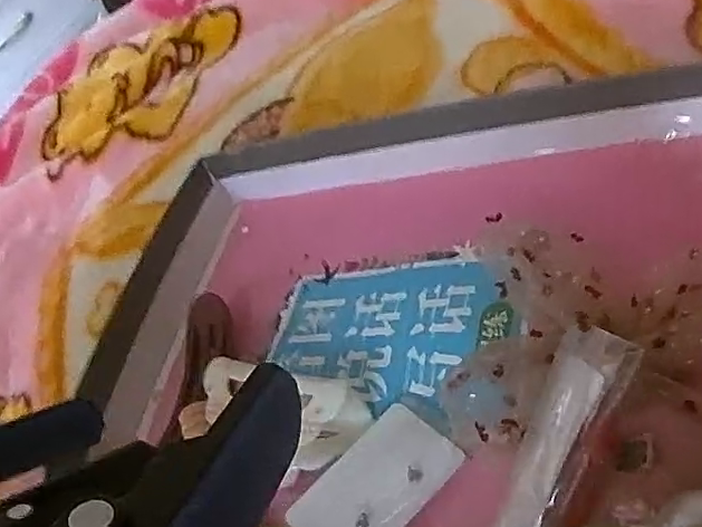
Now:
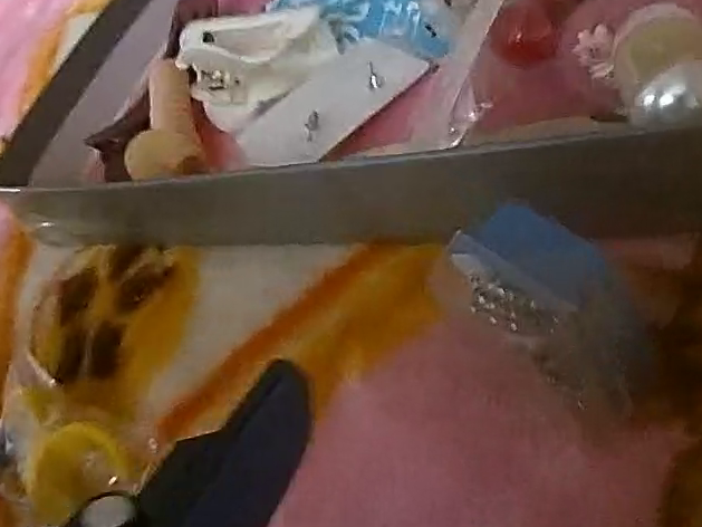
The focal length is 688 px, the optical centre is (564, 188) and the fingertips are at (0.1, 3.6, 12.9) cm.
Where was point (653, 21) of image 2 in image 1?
[692, 524]
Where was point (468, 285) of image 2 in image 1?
out of view
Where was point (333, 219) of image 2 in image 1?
out of view
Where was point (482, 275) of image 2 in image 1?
out of view
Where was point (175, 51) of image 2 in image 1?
[200, 392]
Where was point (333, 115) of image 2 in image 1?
[379, 512]
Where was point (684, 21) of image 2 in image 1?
out of view
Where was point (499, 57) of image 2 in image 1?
out of view
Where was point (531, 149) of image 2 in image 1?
out of view
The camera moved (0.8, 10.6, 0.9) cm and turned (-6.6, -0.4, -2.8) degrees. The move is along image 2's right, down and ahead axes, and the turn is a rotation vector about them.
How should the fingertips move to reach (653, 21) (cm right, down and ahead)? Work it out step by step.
Match in image 1: (692, 524)
Lens distortion: too large to triangulate
Depth by eye ≈ 15.5 cm
Right of the camera ≈ 2.1 cm
Down from the camera ≈ -3.9 cm
From the fingertips = (right, down, depth) - fingertips = (2.1, -3.9, 15.5) - (0.1, 3.6, 12.9) = (2.0, -7.5, 2.6) cm
Between the fingers? no
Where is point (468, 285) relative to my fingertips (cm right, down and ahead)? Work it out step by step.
Match in image 1: out of view, so can't triangulate
Depth by eye ≈ 13.1 cm
Right of the camera = (x - centre x) × depth / focal length = (468 - 564) × 13.1 / 688 = -1.8 cm
Down from the camera = (y - centre y) × depth / focal length = (285 - 188) × 13.1 / 688 = 1.8 cm
From the fingertips = (right, down, depth) - fingertips = (-1.8, 1.8, 13.1) - (0.1, 3.6, 12.9) = (-1.9, -1.8, 0.2) cm
Between the fingers? maybe
